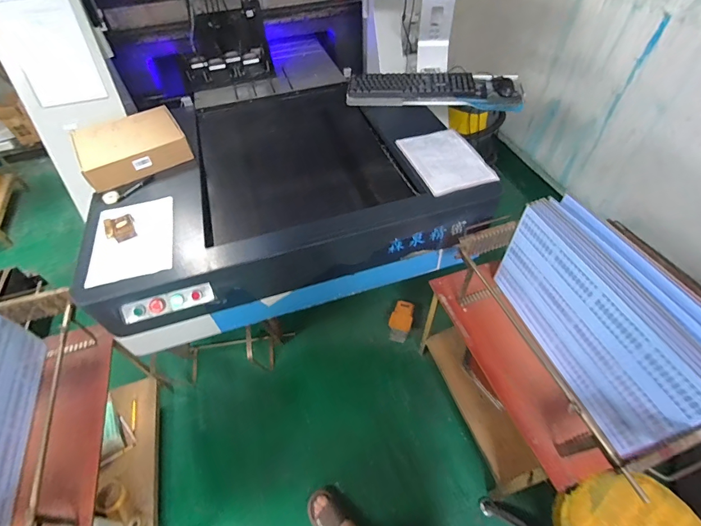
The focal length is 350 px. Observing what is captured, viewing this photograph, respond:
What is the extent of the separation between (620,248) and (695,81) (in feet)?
2.945

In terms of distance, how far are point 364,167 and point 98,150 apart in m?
0.866

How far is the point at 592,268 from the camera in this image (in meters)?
0.832

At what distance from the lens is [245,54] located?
61.37 inches

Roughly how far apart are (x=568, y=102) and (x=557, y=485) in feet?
5.887

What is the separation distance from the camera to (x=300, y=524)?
4.207 feet

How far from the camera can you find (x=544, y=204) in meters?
0.973

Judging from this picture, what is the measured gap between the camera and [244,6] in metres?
1.454

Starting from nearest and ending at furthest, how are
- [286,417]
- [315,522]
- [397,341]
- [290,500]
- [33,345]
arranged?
[33,345]
[315,522]
[290,500]
[286,417]
[397,341]

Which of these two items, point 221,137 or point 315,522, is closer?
point 315,522

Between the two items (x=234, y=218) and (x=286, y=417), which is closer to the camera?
(x=234, y=218)

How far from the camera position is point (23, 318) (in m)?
1.020

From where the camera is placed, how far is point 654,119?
1395mm

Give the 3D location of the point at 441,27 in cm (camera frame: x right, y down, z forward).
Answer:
(33.0, -85.5, 128.2)

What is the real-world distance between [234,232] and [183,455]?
97.0 cm

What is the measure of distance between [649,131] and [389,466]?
165.8 cm

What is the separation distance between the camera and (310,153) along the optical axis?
135.6 centimetres

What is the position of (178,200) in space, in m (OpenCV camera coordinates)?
(-0.539, -0.197, 1.108)

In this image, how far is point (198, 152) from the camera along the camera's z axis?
132.2cm

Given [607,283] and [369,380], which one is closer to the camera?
[607,283]

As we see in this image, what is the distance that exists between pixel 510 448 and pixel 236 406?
107.6cm

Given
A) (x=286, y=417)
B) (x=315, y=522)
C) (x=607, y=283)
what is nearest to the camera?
(x=607, y=283)

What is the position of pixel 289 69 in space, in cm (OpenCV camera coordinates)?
(-28.2, -89.4, 163.4)
